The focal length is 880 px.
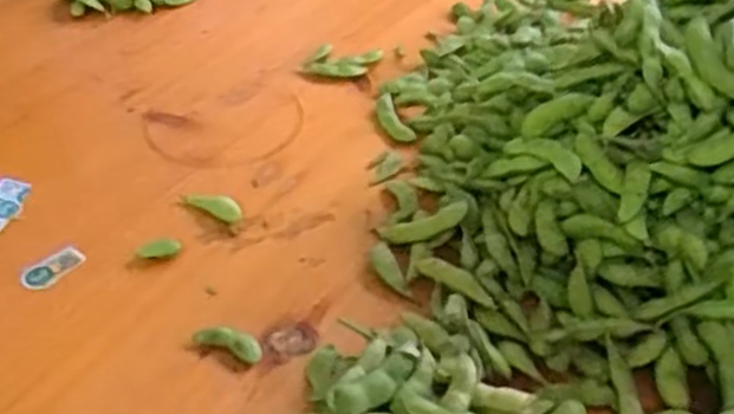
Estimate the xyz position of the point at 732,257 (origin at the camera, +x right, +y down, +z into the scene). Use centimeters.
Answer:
(16.8, 2.3, 41.8)

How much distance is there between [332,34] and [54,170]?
0.760 ft

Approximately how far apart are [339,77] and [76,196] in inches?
7.73

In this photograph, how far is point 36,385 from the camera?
1.314 feet

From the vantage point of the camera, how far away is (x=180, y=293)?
45.3 cm

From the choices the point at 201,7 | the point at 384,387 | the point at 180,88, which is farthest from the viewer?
the point at 201,7

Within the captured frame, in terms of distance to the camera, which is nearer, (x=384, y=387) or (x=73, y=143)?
(x=384, y=387)

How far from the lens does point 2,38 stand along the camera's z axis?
656 mm

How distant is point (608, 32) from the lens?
0.47 metres

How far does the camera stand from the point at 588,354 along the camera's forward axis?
41.7cm

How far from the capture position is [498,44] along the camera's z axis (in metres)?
0.60

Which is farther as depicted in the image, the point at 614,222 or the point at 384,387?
the point at 614,222

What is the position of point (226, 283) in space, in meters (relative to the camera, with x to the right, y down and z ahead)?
(-0.074, 0.040, 0.458)

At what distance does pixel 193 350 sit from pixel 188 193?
11.8 cm

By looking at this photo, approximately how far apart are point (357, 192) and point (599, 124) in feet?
0.46

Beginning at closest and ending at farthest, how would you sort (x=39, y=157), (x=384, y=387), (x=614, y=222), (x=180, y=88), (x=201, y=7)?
1. (x=384, y=387)
2. (x=614, y=222)
3. (x=39, y=157)
4. (x=180, y=88)
5. (x=201, y=7)

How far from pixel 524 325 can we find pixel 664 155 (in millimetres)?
106

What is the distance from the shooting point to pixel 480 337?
1.339ft

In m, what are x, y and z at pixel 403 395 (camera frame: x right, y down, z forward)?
(0.016, 0.082, 0.387)

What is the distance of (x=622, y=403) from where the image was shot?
0.39m

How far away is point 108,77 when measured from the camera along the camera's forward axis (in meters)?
0.60

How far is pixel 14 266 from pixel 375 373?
209 mm

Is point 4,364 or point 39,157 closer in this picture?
point 4,364
